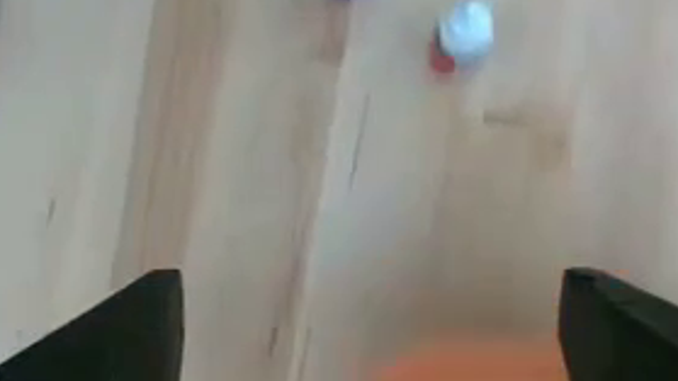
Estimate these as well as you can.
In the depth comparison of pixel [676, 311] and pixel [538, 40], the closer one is pixel [676, 311].
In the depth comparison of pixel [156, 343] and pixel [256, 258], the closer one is pixel [156, 343].
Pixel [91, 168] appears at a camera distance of 29.5 centimeters.
